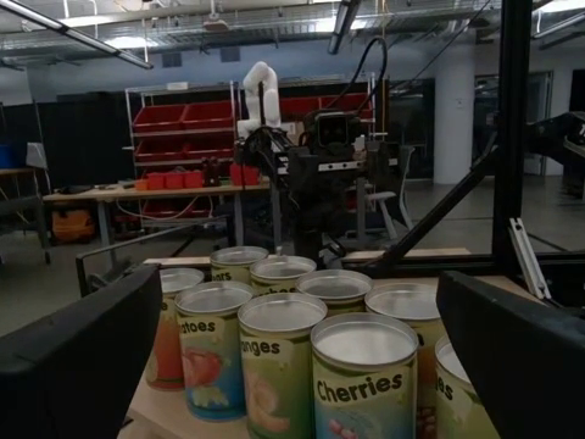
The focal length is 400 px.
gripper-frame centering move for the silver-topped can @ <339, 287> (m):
right 0.04 / down 0.11
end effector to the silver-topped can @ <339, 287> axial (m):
0.20
